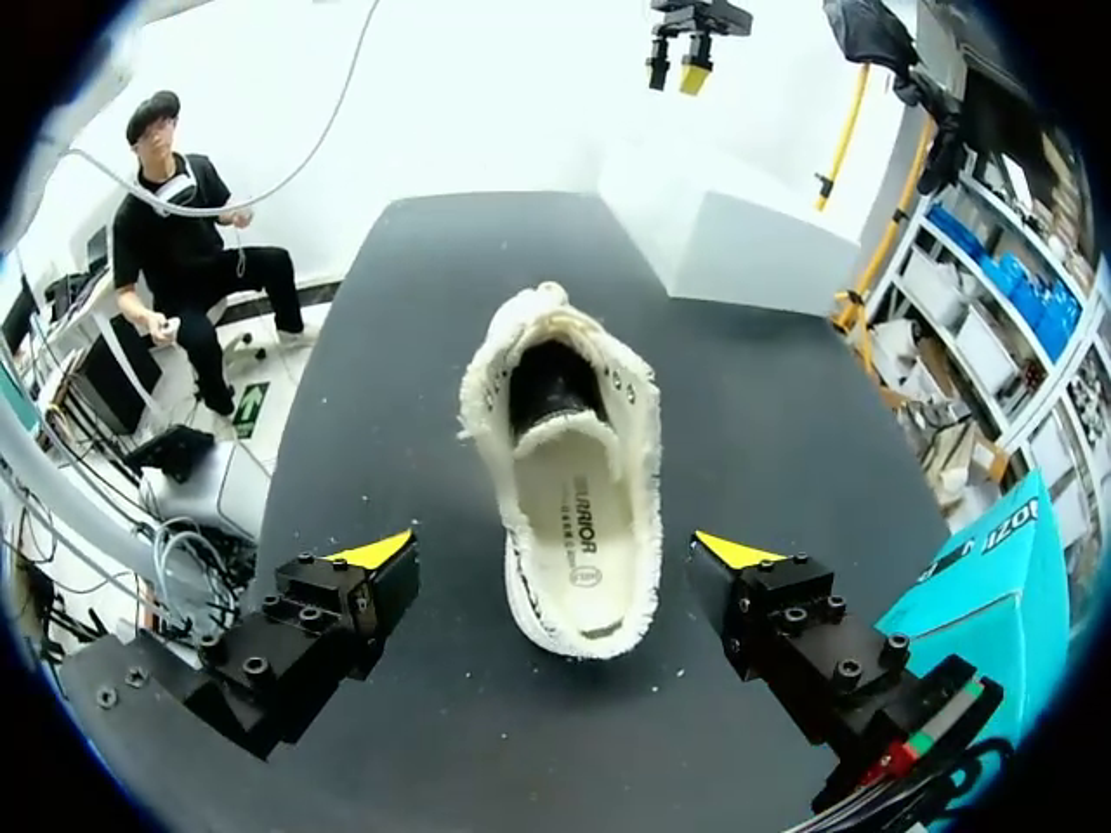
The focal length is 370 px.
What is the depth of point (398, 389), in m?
0.276
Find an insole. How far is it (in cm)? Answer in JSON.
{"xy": [577, 507], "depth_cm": 20.8}
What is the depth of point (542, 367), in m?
0.219
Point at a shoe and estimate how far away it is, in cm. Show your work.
Location: (558, 400)
Edges: (490, 471), (657, 471)
Apparent span = 657 - 490 = 167 px
True span: about 7.7 cm
Depth = focal length * true span / apparent span = 370 * 7.7 / 167 = 17.1 cm
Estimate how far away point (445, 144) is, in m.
1.095
